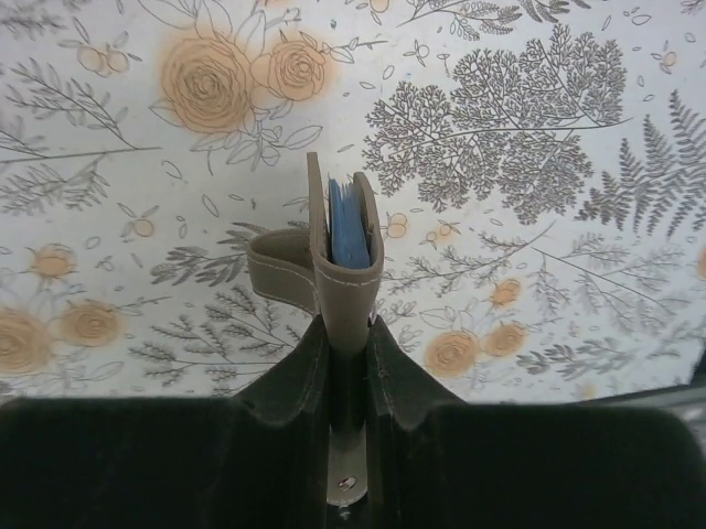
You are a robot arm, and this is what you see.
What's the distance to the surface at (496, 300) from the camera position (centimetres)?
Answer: 28.8
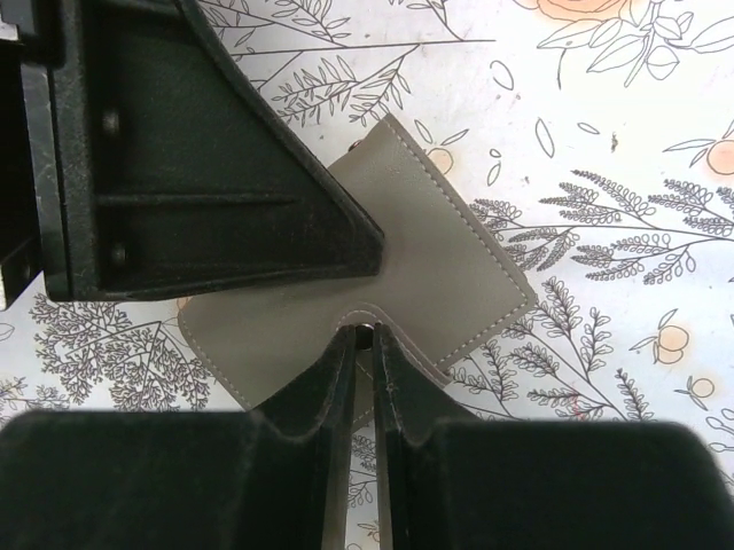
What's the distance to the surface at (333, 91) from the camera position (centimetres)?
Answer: 15.5
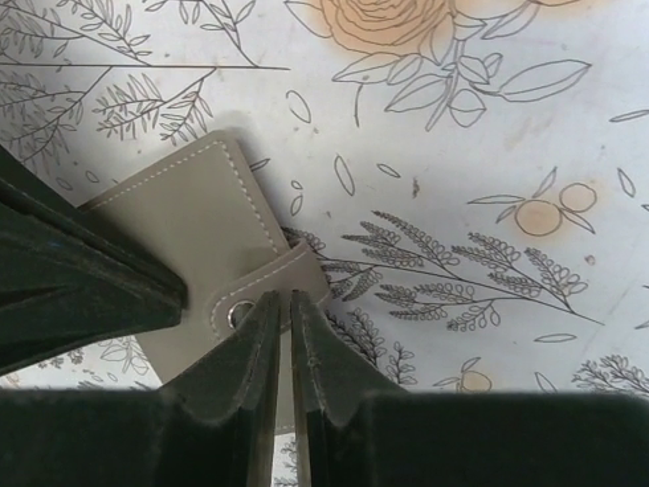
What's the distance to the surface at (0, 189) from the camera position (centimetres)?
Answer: 14.0
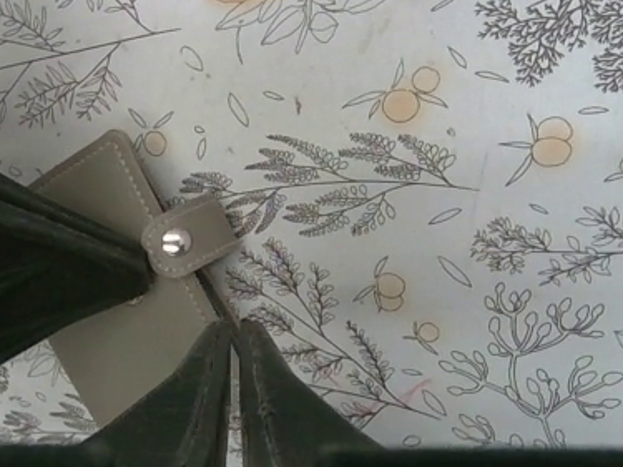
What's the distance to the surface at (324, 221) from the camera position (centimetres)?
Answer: 22.9
